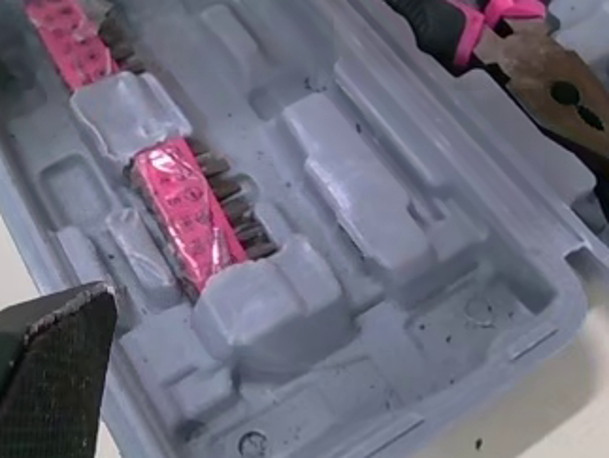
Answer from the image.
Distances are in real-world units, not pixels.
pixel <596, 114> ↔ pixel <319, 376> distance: 11.6 centimeters
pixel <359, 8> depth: 24.8 centimeters
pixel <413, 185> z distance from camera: 21.6 centimeters
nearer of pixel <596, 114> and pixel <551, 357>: pixel <551, 357>
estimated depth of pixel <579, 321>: 19.0 centimeters
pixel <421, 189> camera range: 21.5 centimeters
